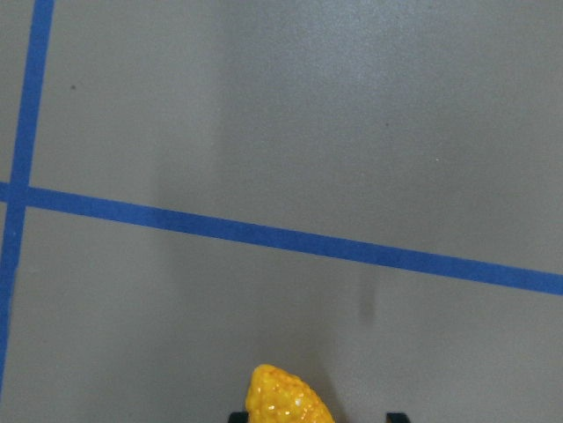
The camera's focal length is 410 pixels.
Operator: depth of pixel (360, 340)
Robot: 8.0 in.
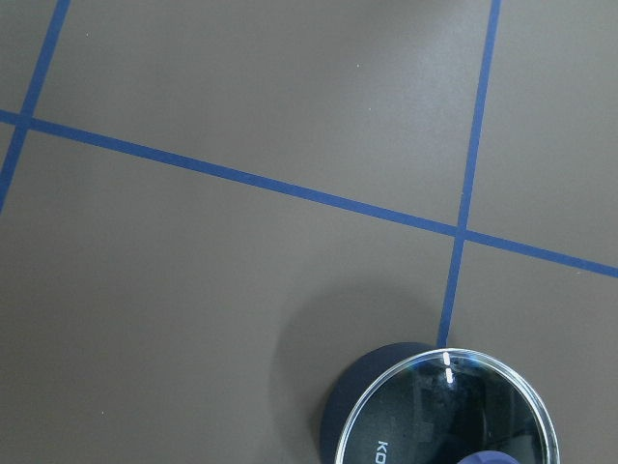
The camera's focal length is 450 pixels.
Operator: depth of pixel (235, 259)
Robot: 15.5 in.
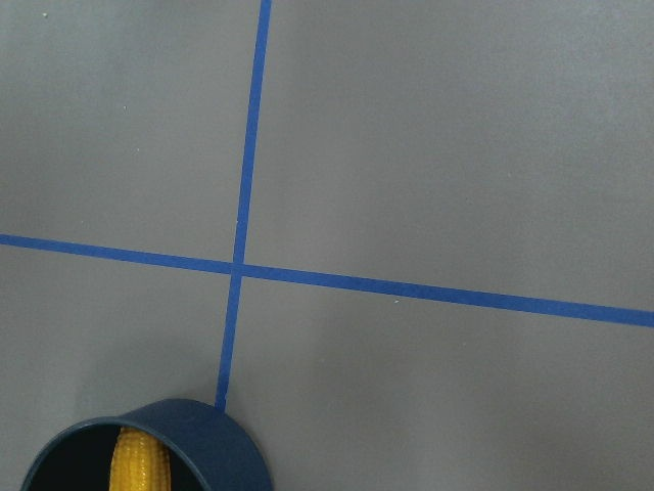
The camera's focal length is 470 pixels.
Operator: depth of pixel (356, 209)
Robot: 14.3 in.
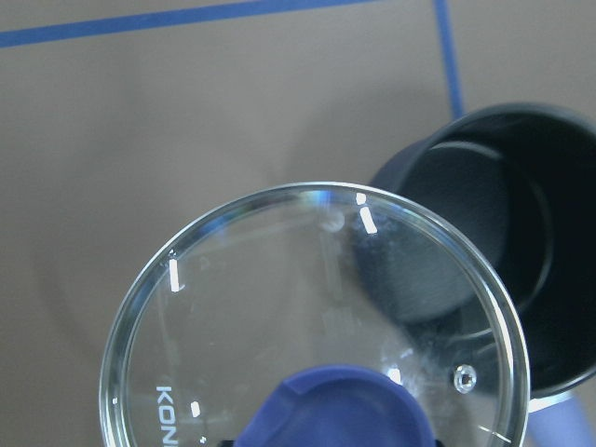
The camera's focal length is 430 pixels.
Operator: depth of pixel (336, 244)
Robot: 8.0 in.
